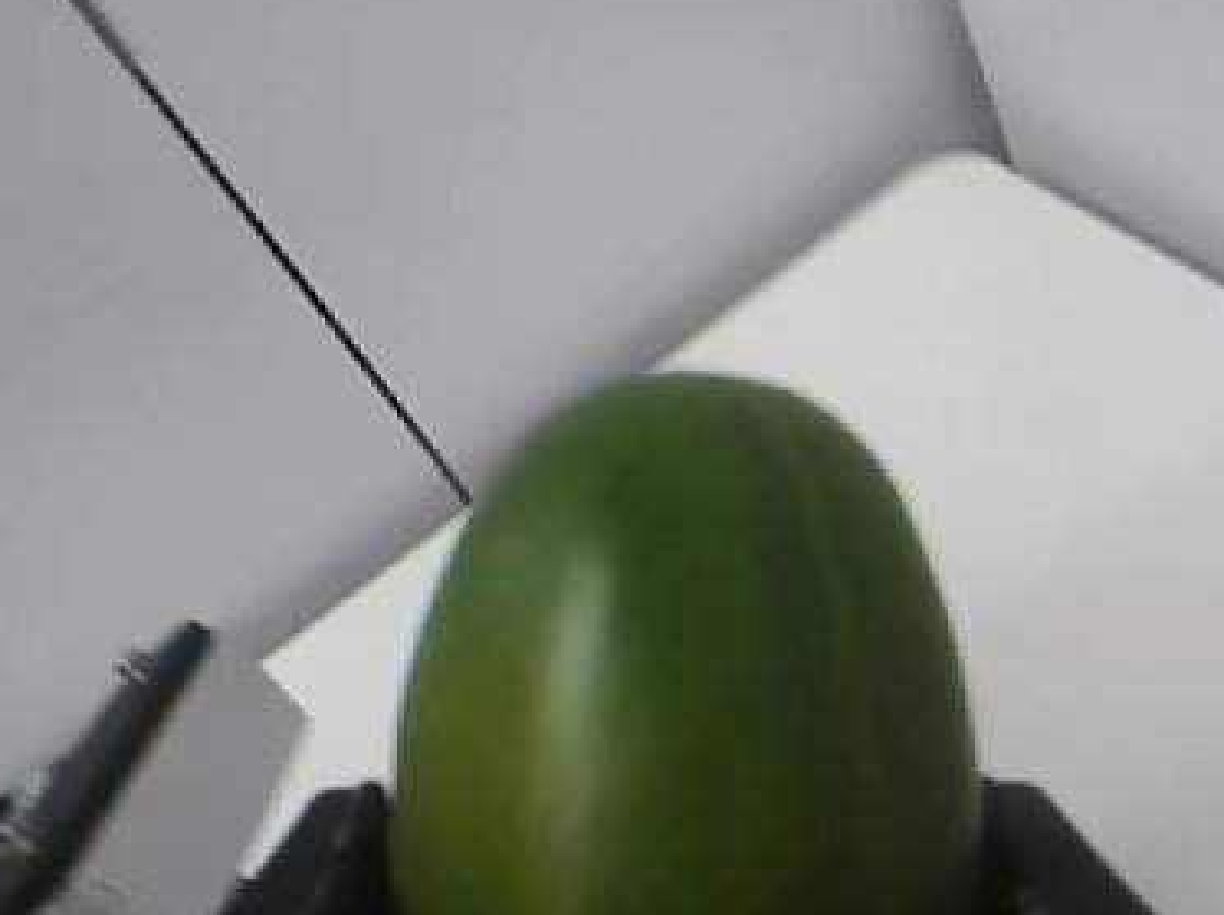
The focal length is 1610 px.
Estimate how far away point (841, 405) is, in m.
0.689
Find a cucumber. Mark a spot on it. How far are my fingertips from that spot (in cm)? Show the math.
Where the fingertips would meet: pixel (674, 884), depth: about 12.1 cm
Cucumber: pixel (687, 821), depth: about 9.3 cm
Forward = object depth - fingertip depth = 9.3 - 12.1 = -2.8 cm
Right of the fingertips: about 0.1 cm
Down from the fingertips: about -1.0 cm
Straight-line distance = sqrt(forward^2 + right^2 + down^2) = sqrt((-2.8)^2 + 0.1^2 + (-1.0)^2) = 3.0 cm
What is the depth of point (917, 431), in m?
0.659
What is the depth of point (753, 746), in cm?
9.4
